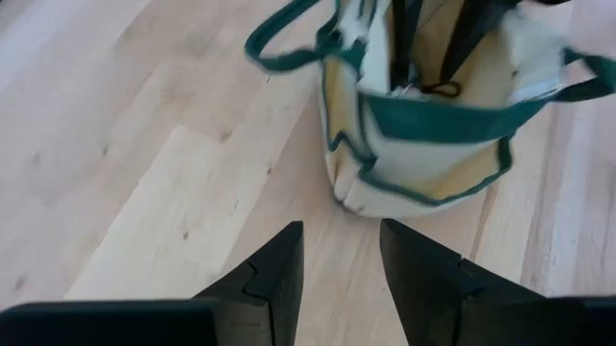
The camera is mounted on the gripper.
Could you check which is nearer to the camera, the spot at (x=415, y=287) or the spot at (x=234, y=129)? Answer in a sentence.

Of the spot at (x=415, y=287) and the spot at (x=234, y=129), the lower depth value goes to the spot at (x=415, y=287).

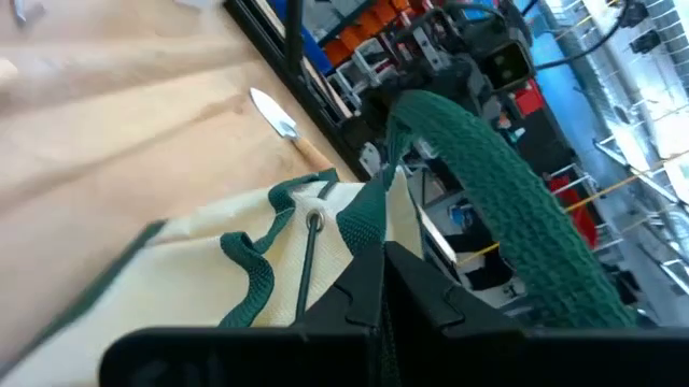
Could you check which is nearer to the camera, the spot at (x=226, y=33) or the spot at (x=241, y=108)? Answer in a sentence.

Of the spot at (x=226, y=33) and the spot at (x=241, y=108), the lower depth value goes to the spot at (x=241, y=108).

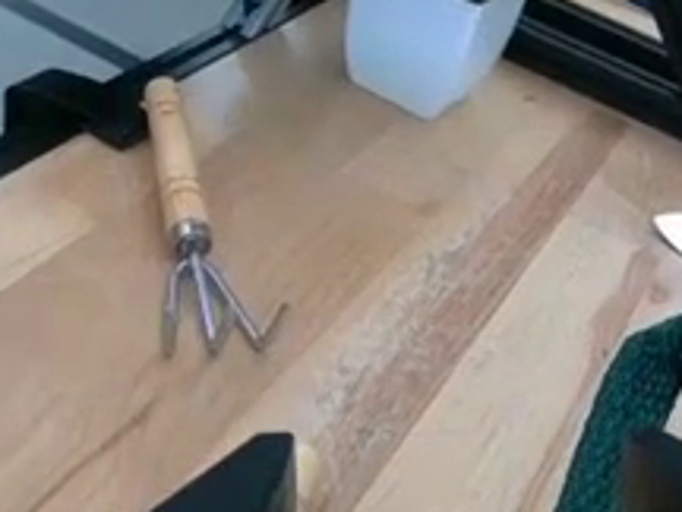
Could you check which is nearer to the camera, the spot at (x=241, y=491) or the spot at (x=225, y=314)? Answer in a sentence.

Of the spot at (x=241, y=491) and the spot at (x=225, y=314), the lower depth value goes to the spot at (x=241, y=491).

